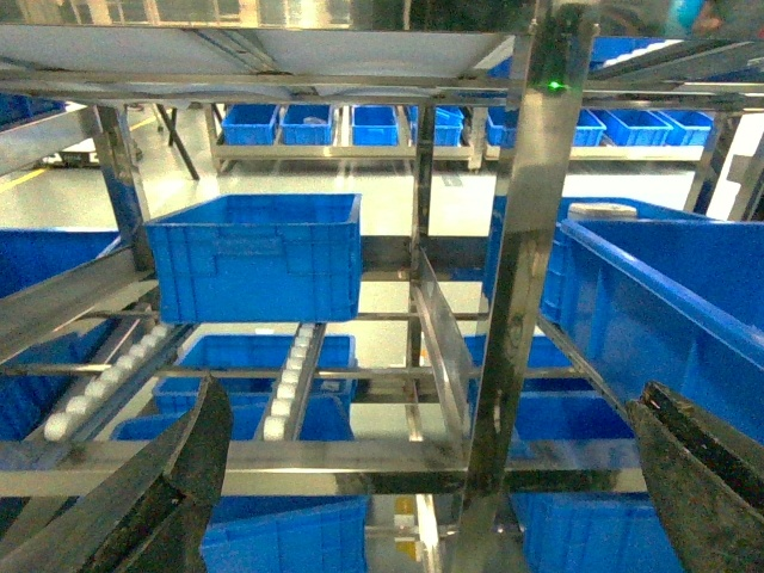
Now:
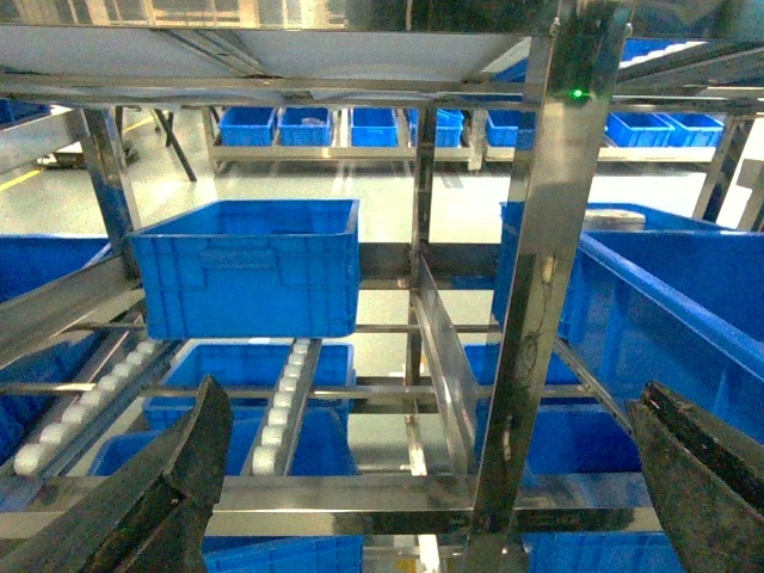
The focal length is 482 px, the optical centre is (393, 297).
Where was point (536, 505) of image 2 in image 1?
[526, 467]
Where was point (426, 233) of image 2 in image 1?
[426, 226]
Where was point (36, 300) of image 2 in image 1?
[53, 287]
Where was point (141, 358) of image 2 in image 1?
[155, 341]
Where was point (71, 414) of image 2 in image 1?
[92, 389]
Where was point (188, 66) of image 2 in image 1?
[206, 62]
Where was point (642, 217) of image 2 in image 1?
[634, 210]
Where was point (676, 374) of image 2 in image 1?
[655, 347]
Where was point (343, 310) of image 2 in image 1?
[346, 296]
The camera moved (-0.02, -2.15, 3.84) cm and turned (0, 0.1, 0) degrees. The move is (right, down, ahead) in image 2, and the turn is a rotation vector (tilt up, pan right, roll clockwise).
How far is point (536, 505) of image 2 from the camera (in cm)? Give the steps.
Match in image 1: (526, 467)
Lens distortion: small
Without the rotation = (526, 467) rotated by (0, -0.1, 0) degrees = (525, 467)
Shift in y = 467 - 505 = -38 px
Pixels from centre = 467 - 297 = 170 px
Depth = (focal length * move down - pixels from centre * move ahead) / shift = (482 * (-2.15) - 170 * 3.84) / (-38) = (-1036.3 - 652.8) / (-38) = -1689.1 / (-38) = 44.4 cm
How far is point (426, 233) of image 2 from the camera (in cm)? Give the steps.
Match in image 1: (426, 226)
Lens distortion: small
Without the rotation = (426, 226) rotated by (0, -0.1, 0) degrees = (425, 226)
Shift in y = 226 - 233 = -7 px, too small to triangulate
Depth: about 108.0 cm
